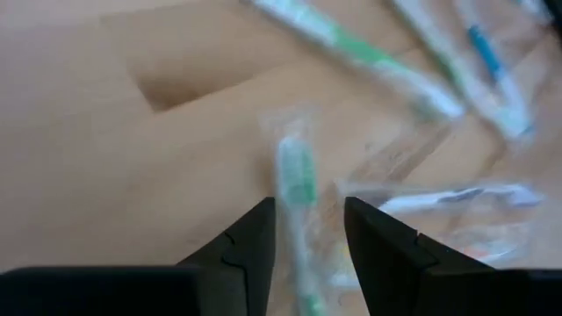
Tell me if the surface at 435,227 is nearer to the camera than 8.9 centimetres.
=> no
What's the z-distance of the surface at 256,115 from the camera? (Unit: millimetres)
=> about 136 millimetres
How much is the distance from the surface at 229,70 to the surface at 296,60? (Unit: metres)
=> about 0.042 metres
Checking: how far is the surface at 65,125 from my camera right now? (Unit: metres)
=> about 0.098 metres
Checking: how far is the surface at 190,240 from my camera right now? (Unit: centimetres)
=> about 10.6 centimetres
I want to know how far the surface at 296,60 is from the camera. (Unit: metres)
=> about 0.158 metres
